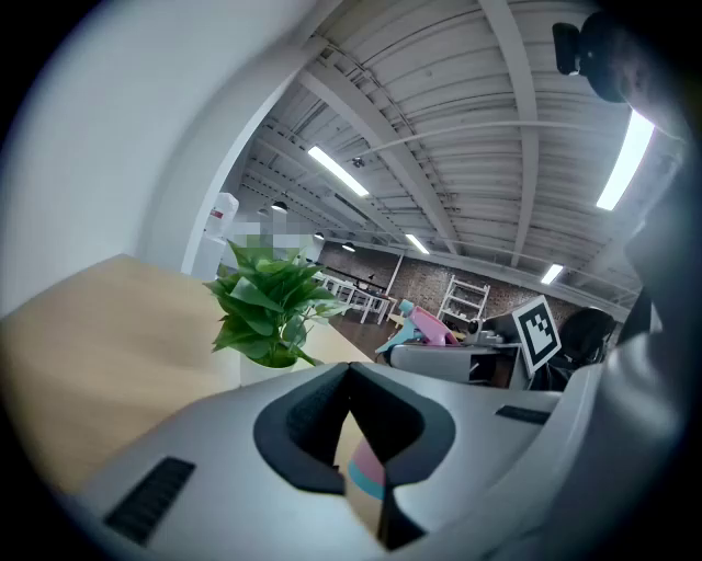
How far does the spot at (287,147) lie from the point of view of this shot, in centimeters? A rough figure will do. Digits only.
242
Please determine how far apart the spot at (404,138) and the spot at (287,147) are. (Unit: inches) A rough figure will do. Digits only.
86
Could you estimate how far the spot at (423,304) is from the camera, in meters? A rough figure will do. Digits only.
4.42
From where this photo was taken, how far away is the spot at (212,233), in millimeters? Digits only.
1272
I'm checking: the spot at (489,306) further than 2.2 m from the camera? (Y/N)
Y
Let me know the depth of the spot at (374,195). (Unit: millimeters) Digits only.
3544
